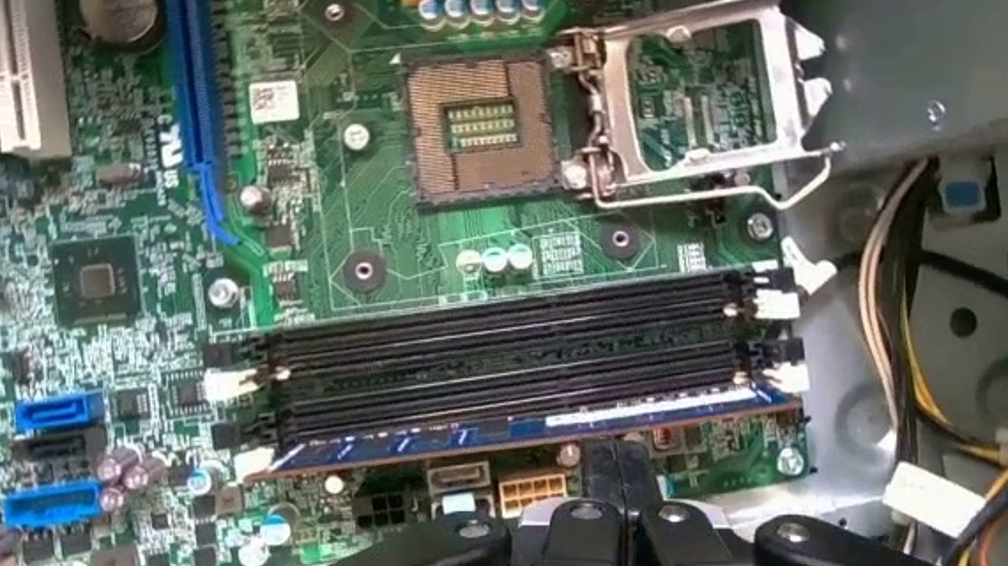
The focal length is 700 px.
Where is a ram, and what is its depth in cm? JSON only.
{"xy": [442, 437], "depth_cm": 18.4}
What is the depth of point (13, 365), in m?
0.187
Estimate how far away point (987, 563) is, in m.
0.206
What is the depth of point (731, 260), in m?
0.212
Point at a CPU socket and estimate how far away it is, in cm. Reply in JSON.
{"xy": [478, 131], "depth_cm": 20.4}
